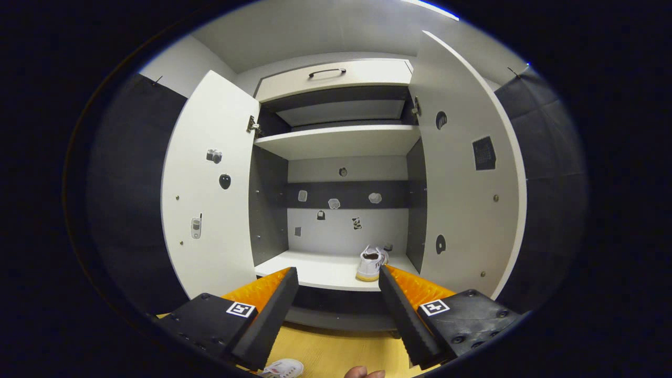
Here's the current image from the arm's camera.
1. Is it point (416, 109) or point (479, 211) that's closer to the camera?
point (479, 211)
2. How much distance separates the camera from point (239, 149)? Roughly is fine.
about 383 mm
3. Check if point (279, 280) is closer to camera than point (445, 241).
yes
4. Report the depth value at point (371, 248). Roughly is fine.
about 508 mm
